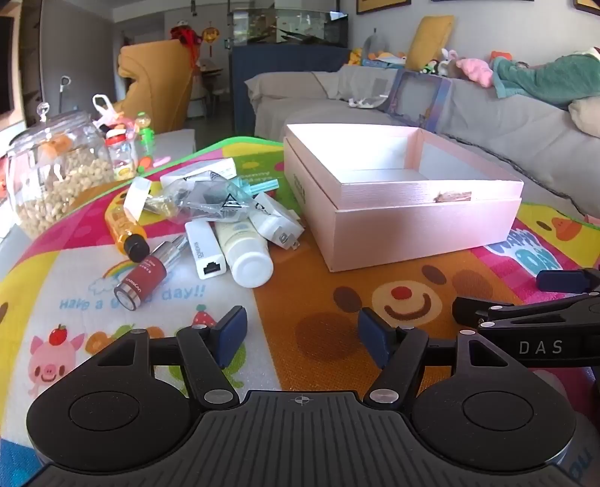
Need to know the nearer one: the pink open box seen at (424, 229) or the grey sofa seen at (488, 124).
pink open box
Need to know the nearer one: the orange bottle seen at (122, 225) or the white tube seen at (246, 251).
white tube
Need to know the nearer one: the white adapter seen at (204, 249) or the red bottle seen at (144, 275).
red bottle
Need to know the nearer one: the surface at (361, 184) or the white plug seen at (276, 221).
surface at (361, 184)
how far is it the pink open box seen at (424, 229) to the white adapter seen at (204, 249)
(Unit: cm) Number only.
16.6
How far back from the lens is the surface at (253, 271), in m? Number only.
0.180
